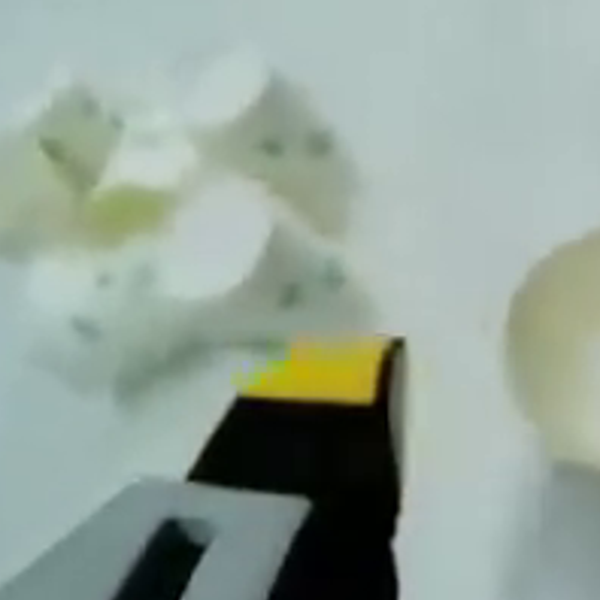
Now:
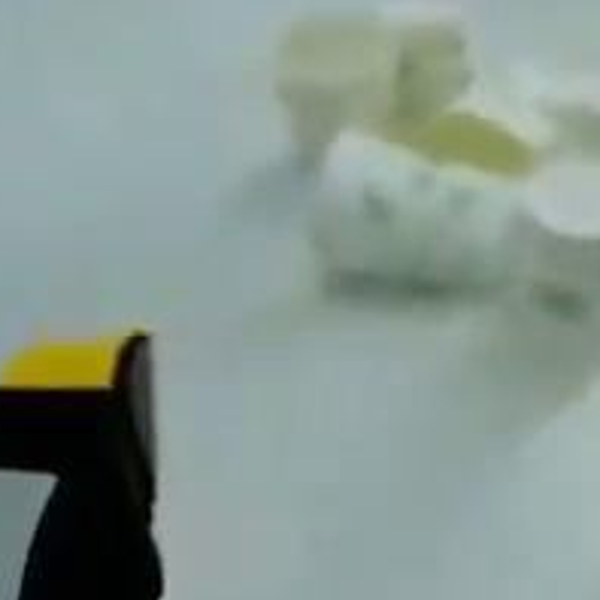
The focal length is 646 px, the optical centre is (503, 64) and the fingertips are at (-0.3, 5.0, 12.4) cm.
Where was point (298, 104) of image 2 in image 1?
out of view
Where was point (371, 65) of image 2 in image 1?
[30, 176]
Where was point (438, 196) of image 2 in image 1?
[121, 287]
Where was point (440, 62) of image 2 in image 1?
[82, 133]
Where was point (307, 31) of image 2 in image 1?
out of view
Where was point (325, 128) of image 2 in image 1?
[31, 258]
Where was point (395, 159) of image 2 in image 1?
[79, 269]
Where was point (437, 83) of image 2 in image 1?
[89, 155]
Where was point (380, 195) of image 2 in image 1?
[80, 317]
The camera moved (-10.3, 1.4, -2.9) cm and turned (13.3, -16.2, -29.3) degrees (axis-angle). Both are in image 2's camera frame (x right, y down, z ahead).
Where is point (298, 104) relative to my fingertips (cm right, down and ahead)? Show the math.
In image 1: out of view, so can't triangulate
Depth by eye ≈ 31.4 cm
Right of the camera ≈ -10.3 cm
Down from the camera ≈ 2.0 cm
From the fingertips = (right, down, depth) - fingertips = (-10.3, 2.0, 31.4) - (-0.3, 5.0, 12.4) = (-10.0, -3.0, 19.0) cm
Between the fingers? no
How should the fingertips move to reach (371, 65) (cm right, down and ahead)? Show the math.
In image 1: (30, 176)
Lens distortion: too large to triangulate
Depth by eye ≈ 32.6 cm
Right of the camera = (x - centre x) · depth / focal length = (371 - 503) · 32.6 / 646 = -6.7 cm
Down from the camera = (y - centre y) · depth / focal length = (65 - 64) · 32.6 / 646 = 0.1 cm
From the fingertips = (right, down, depth) - fingertips = (-6.7, 0.1, 32.6) - (-0.3, 5.0, 12.4) = (-6.4, -4.9, 20.2) cm
Between the fingers? no
